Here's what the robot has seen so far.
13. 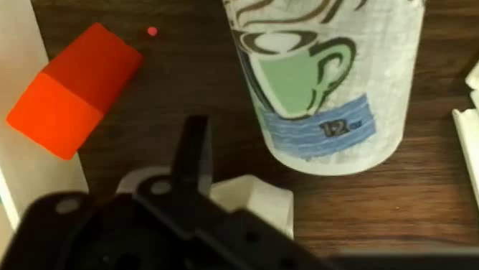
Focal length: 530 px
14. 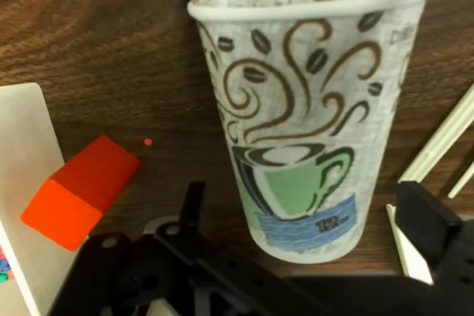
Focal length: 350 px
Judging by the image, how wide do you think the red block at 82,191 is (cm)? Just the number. 3
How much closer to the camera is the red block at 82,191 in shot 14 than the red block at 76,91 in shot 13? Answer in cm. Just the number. 4
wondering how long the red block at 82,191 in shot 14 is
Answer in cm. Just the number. 6
